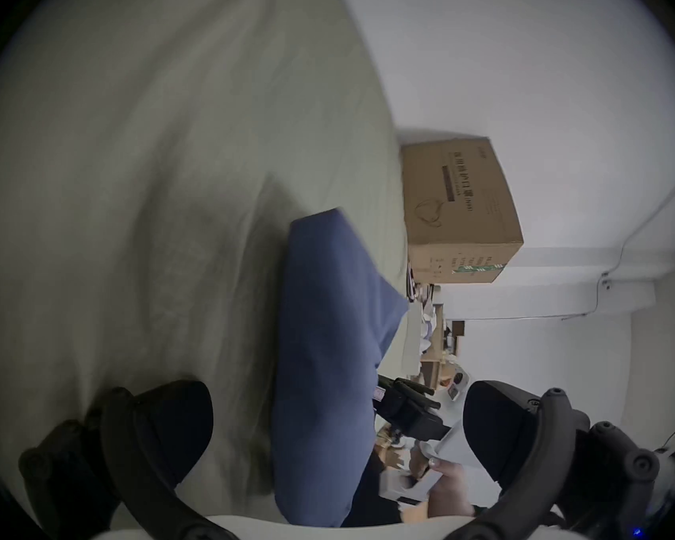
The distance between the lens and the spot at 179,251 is 0.069 meters.
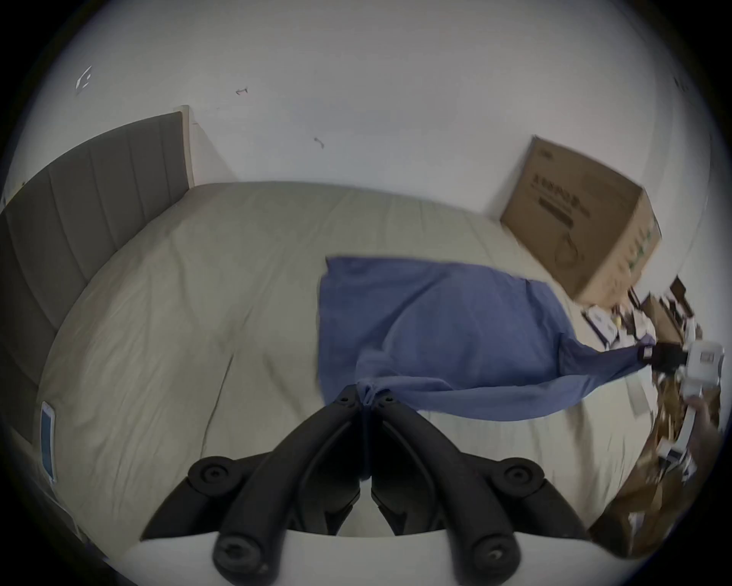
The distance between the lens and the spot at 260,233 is 0.448 meters.
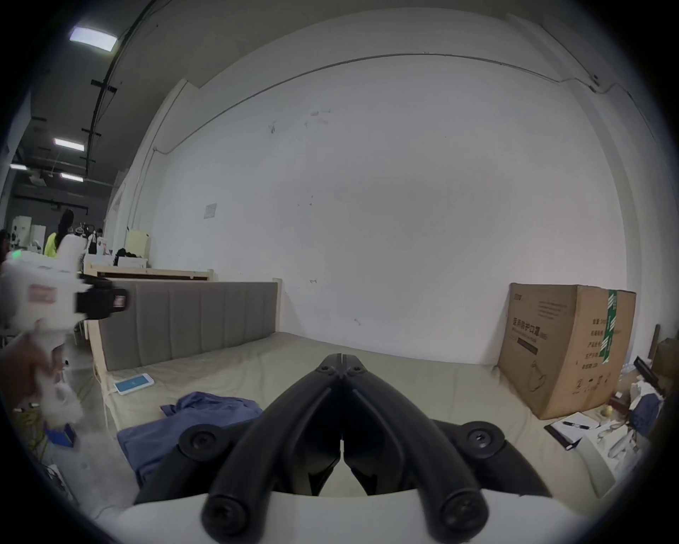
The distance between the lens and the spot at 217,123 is 2.033 meters.
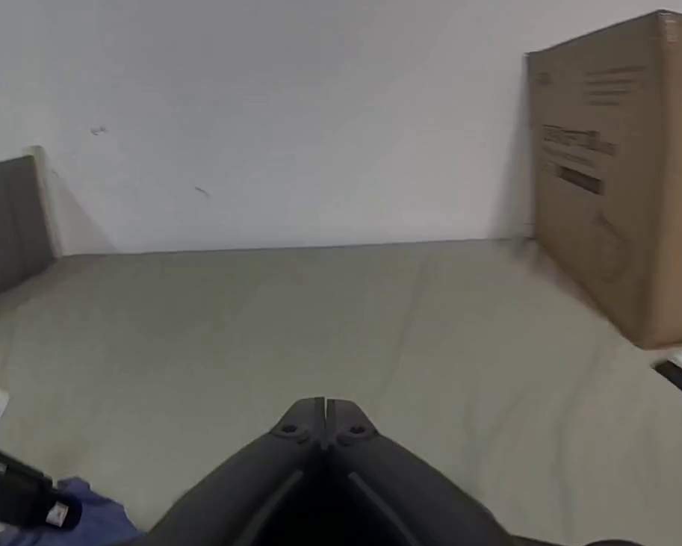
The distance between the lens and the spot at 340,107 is 1.051 meters.
